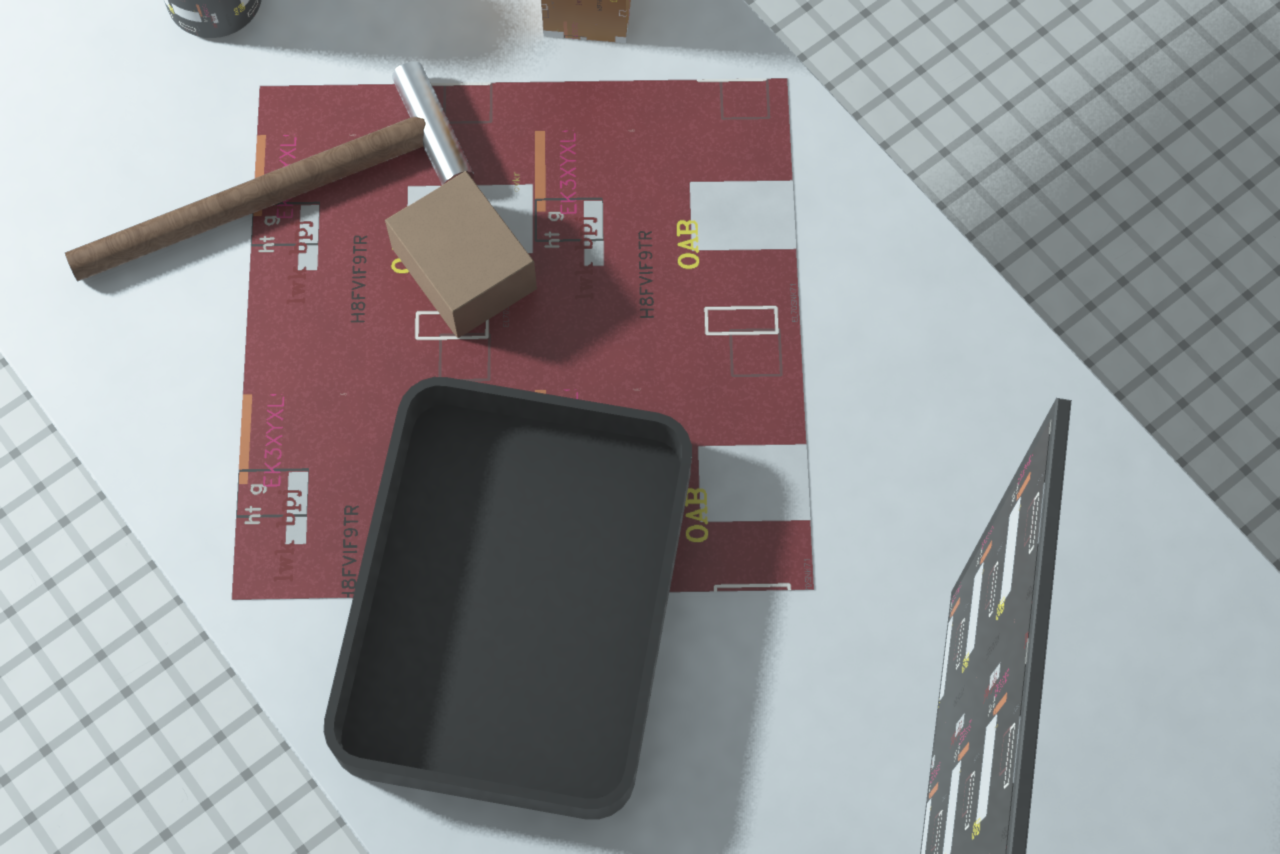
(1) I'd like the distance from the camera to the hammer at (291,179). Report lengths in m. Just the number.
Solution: 1.59
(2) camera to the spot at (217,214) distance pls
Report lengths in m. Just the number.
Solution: 1.58
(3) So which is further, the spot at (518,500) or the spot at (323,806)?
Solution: spot at (323,806)
